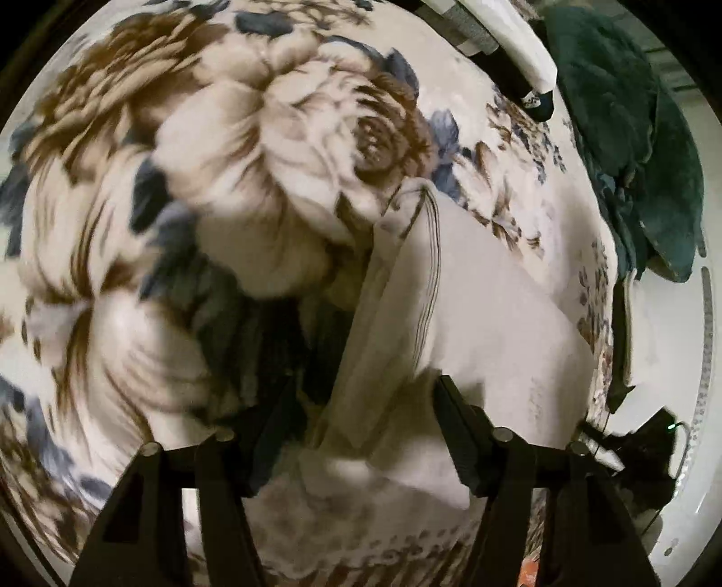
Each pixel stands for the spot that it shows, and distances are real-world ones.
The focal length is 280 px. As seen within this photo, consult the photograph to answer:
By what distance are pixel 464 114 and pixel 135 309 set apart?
29.4 centimetres

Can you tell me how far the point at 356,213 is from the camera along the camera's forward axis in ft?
0.499

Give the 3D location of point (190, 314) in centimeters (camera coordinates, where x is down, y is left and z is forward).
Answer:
(0.5, 7.8, 10.6)

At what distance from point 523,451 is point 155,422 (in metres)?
0.150

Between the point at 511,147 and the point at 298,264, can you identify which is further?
the point at 511,147

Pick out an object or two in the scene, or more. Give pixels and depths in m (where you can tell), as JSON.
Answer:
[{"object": "dark green cloth", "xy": [632, 135]}, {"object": "floral blanket", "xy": [135, 225], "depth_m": 0.091}]

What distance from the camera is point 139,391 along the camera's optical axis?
0.300 feet

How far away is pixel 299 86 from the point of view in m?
0.131

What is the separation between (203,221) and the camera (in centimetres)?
10.9

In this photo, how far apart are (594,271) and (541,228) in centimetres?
21.9

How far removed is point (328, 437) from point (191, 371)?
0.256ft

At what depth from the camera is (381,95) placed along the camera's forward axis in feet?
0.530

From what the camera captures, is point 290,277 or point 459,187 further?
point 459,187

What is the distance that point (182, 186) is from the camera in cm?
10.2

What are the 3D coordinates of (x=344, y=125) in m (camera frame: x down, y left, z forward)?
(-0.111, 0.013, 0.147)

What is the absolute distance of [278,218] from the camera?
12.9 centimetres

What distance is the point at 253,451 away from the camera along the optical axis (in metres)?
0.065

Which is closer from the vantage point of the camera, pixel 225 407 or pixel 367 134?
pixel 225 407
